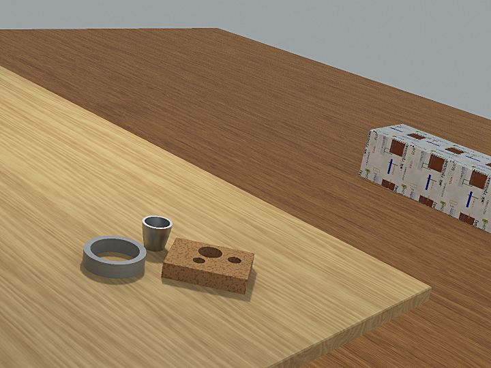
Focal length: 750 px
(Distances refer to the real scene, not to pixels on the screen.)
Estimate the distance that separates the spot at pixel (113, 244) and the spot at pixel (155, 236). 6.7 cm
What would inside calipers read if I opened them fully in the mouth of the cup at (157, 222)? 4.2 cm
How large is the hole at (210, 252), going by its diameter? 3.9 cm
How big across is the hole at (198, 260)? 2.0 cm
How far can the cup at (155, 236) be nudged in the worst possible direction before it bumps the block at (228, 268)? 1.2 cm
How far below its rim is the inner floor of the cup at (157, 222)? 4.3 cm
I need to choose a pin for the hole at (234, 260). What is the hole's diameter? 2.2 cm
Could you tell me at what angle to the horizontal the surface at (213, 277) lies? 89 deg
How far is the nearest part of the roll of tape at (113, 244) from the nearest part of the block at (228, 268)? 3.1 cm
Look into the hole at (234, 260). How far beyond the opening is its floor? 1.0 cm
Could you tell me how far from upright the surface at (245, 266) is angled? 90 deg
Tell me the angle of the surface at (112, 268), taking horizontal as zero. 90 deg
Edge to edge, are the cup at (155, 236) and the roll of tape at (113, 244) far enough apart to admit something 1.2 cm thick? Yes
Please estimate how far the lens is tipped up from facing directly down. 69 deg
